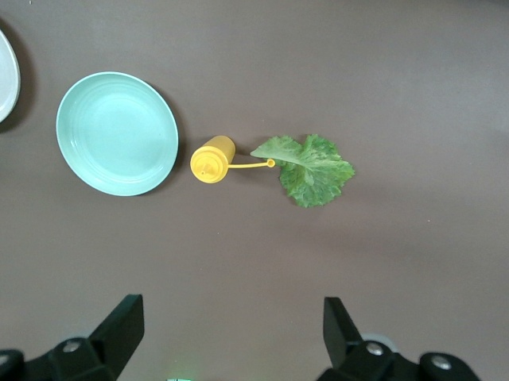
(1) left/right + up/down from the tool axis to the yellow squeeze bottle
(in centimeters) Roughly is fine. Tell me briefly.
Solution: Just 4 centimetres left and 7 centimetres up.
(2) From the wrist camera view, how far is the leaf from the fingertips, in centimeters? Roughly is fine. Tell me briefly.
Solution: 37 centimetres from the fingertips.
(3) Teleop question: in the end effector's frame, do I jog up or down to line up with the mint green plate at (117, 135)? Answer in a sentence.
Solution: Move the gripper up.
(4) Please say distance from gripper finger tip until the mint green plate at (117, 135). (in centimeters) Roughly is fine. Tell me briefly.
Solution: About 44 centimetres.
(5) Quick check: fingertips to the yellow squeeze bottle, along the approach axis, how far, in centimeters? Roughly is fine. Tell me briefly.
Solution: The yellow squeeze bottle: 22 centimetres.
